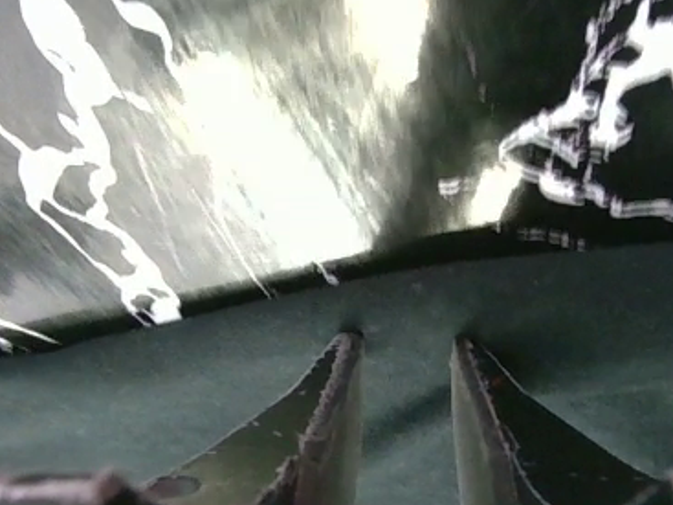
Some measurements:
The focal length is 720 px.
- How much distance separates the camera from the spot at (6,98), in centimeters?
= 14.3
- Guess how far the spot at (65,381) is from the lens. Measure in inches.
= 8.0
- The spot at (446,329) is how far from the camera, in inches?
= 5.7
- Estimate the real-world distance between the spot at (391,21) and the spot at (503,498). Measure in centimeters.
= 6.8
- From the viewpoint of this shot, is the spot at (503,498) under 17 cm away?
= Yep
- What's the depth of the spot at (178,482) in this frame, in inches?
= 3.1
